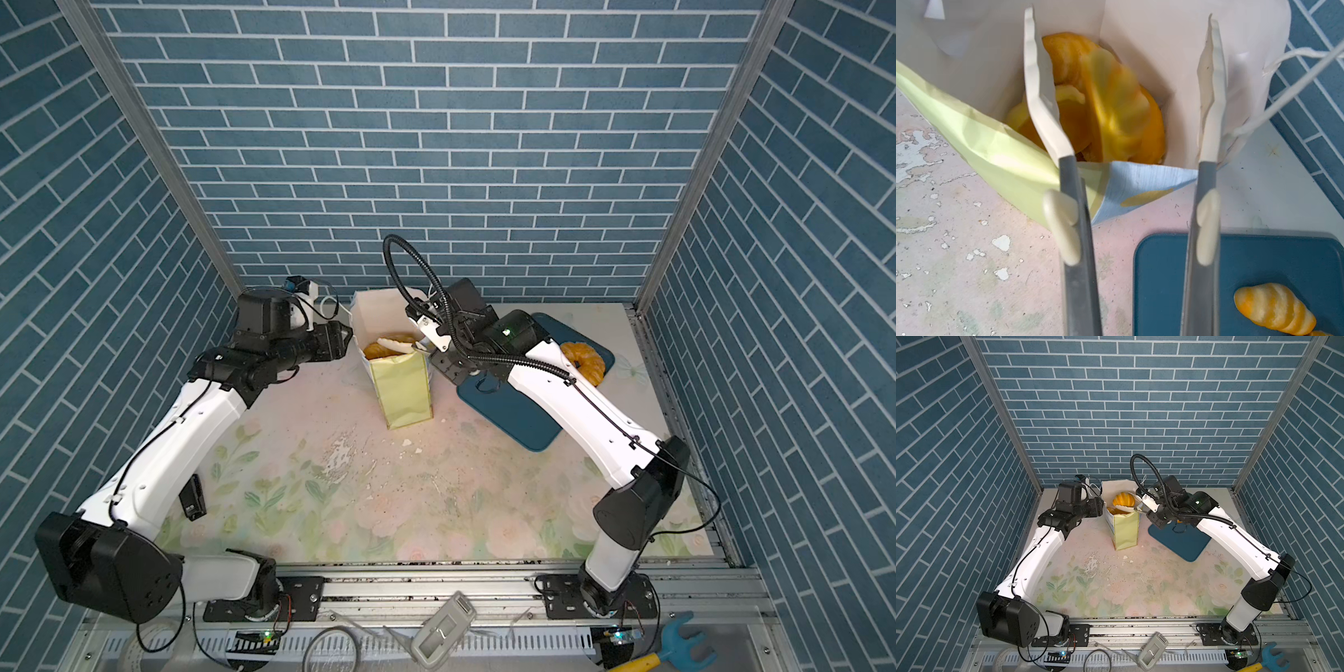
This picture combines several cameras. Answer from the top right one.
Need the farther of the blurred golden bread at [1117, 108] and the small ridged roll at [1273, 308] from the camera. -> the small ridged roll
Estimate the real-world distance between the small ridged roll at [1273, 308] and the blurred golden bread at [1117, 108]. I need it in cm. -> 33.0 cm
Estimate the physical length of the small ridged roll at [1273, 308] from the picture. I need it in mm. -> 127 mm
